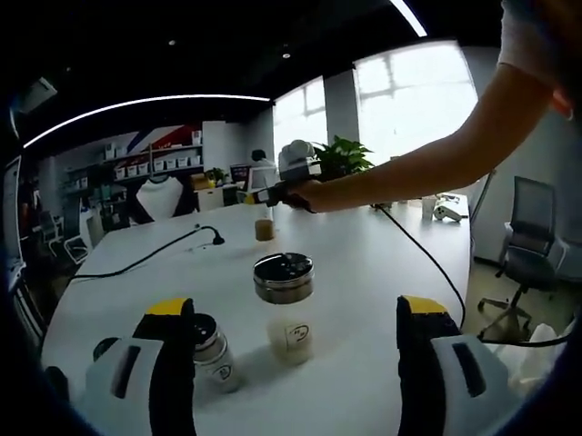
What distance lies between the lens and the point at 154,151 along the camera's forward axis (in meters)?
3.57

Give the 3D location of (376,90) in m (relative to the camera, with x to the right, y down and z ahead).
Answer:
(1.108, -1.744, 2.069)

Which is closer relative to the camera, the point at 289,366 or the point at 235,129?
the point at 289,366

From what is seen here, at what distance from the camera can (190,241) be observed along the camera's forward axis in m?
0.55

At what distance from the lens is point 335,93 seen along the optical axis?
2.54 m

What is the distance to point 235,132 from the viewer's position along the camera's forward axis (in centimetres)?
487.0

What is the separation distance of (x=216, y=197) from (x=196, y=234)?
2234mm

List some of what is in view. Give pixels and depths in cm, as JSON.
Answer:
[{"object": "worktop", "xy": [364, 272], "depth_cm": 34.8}]

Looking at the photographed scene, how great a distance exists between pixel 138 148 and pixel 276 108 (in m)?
3.70

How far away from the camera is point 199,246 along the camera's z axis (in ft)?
1.67

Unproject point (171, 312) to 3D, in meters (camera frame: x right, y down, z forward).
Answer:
(-0.068, 0.052, 0.077)

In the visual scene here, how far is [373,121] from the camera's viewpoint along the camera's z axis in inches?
89.43

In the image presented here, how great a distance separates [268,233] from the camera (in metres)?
0.47

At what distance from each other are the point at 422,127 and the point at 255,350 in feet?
8.31

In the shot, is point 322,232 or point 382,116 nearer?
point 322,232

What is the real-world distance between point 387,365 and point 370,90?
2.94 meters

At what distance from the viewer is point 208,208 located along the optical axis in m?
2.61

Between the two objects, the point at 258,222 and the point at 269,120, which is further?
the point at 269,120
